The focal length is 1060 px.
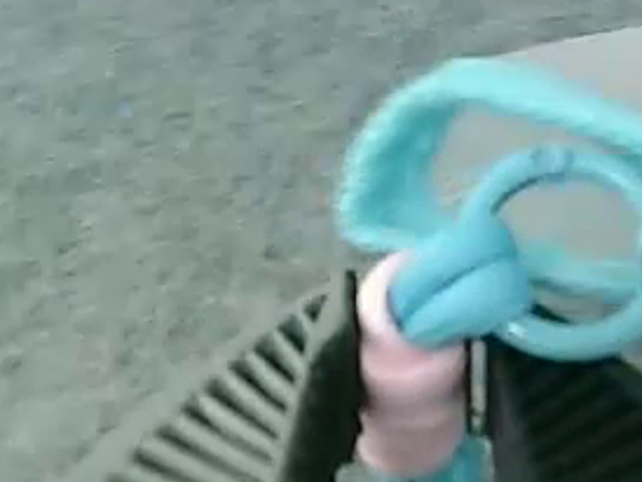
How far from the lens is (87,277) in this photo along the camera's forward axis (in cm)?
29.4

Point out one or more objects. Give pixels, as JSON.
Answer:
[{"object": "blue ring", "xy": [565, 256]}]

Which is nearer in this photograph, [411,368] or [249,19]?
[411,368]

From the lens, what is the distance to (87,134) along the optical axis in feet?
1.077

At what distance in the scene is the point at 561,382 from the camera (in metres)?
0.106

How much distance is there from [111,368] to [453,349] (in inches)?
6.74

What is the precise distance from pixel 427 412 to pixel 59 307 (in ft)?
0.613

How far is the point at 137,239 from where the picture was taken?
0.297 meters

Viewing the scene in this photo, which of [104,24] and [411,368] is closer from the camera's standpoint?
[411,368]

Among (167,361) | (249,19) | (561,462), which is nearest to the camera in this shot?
(561,462)

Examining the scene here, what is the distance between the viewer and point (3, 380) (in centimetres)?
28.0

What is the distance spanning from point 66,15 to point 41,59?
0.83 inches

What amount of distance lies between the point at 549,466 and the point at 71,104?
27.0 centimetres

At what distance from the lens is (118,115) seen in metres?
0.330

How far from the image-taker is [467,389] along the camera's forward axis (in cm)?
12.1

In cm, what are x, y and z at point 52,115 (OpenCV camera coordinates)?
(-8.1, -3.9, 33.8)

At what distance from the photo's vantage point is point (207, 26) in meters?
0.342

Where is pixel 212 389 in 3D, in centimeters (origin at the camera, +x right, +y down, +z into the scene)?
(-1.0, 1.4, 10.5)
